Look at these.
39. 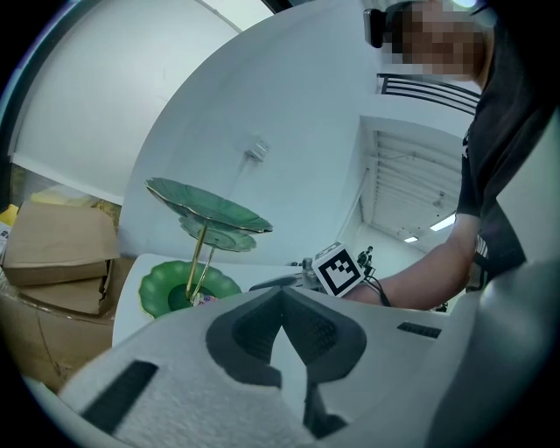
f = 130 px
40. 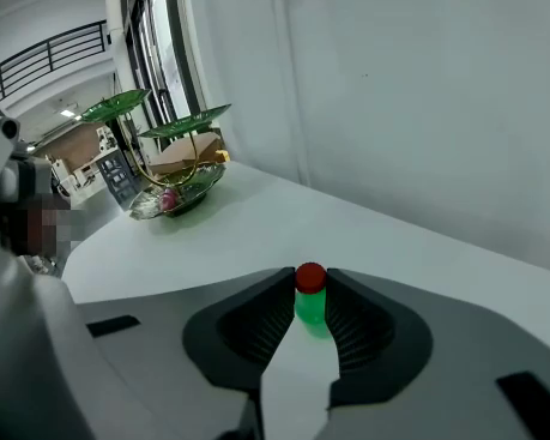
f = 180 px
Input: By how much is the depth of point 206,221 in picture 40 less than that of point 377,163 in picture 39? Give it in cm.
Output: 154.2 cm
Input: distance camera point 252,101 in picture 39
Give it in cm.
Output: 41.4 cm
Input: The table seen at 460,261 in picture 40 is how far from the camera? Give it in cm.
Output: 15.8 cm
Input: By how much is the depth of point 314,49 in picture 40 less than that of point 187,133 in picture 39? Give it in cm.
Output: 7.2 cm
